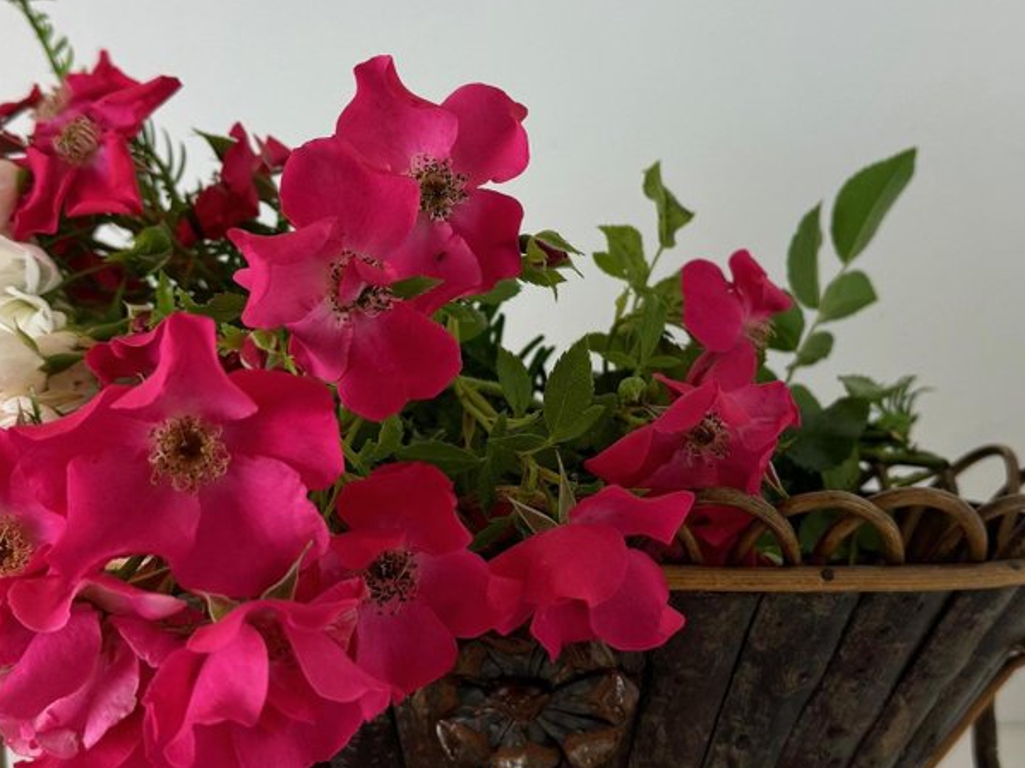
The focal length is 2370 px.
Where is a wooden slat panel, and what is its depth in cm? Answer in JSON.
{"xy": [755, 731], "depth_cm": 62.0}
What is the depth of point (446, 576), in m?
0.551
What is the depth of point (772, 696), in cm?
61.5
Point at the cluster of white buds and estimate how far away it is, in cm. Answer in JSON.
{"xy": [4, 307], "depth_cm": 61.8}
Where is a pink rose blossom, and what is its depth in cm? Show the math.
Location: (194, 463)
Edge pixels: (36, 432), (335, 480)
Size in pixels = √((335 - 36)² + (480 - 432)²) = 303 px
Real size ≈ 6.6 cm
Depth = focal length × real size / size in pixels = 2370 × 6.6 / 303 = 51.6 cm
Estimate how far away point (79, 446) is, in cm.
51.1
